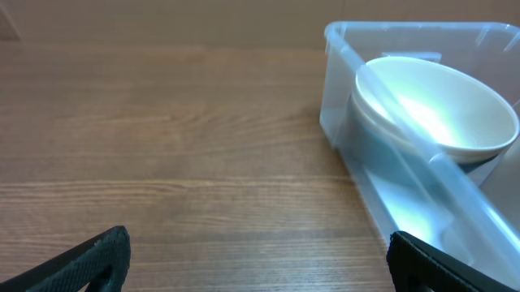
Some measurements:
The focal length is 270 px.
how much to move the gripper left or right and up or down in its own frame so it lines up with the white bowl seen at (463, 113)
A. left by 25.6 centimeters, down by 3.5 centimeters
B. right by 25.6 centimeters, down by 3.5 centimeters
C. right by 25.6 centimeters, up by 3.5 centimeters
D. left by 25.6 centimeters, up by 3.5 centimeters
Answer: B. right by 25.6 centimeters, down by 3.5 centimeters
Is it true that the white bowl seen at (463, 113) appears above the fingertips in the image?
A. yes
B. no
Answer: A. yes
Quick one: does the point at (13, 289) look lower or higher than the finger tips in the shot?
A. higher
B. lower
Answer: B. lower
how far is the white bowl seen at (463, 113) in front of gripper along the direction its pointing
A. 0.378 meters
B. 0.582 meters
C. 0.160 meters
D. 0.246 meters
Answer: D. 0.246 meters
